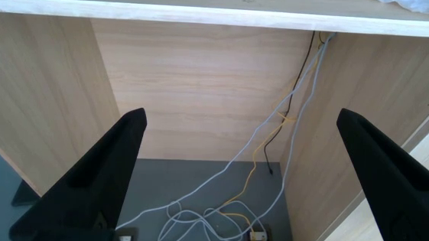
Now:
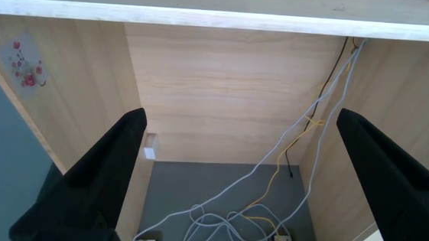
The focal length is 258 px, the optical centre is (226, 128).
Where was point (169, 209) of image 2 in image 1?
[146, 205]
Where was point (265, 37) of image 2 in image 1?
[233, 34]
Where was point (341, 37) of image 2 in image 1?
[309, 31]
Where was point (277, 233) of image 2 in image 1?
[252, 229]
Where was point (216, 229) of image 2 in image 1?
[192, 226]
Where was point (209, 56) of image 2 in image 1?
[178, 53]
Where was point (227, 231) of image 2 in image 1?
[203, 227]
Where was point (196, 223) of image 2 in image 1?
[172, 219]
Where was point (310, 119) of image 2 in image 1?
[283, 116]
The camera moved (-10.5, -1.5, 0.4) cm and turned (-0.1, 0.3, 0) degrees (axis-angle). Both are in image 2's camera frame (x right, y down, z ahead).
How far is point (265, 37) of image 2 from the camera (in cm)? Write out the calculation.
Match in image 1: (233, 34)
Lens distortion: small
Without the rotation = (233, 34) rotated by (0.1, -0.3, 0) degrees = (232, 34)
Disparity in x = 232 - 265 = -33 px
Pixels from centre = 232 - 226 = 6 px
Depth = (focal length * move right - pixels from centre * move ahead) / disparity = (258 * (-10.5) - 6 * 0.4) / (-33) = (-2709 - 2.4) / (-33) = -2711.4 / (-33) = 82.2 cm
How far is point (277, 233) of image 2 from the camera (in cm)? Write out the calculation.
Match in image 1: (252, 229)
Lens distortion: small
Without the rotation = (252, 229) rotated by (0.1, -0.3, 0) degrees = (251, 228)
Disparity in x = 251 - 277 = -26 px
Pixels from centre = 251 - 226 = 25 px
Depth = (focal length * move right - pixels from centre * move ahead) / disparity = (258 * (-10.5) - 25 * 0.4) / (-26) = (-2709 - 10) / (-26) = -2719 / (-26) = 104.6 cm
